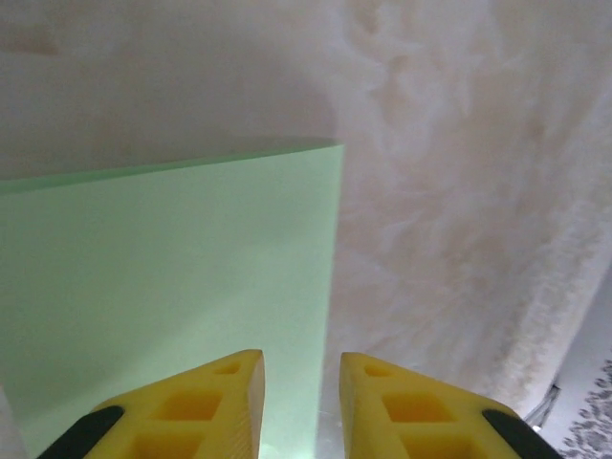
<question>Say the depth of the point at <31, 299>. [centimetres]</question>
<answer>8 centimetres</answer>
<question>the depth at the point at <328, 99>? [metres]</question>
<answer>0.11 metres</answer>
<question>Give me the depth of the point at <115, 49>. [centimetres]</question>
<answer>8 centimetres</answer>
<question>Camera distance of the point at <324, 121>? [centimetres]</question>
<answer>12 centimetres</answer>
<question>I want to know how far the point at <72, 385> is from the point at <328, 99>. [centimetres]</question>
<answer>11 centimetres</answer>
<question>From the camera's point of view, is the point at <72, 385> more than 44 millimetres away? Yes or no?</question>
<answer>yes</answer>
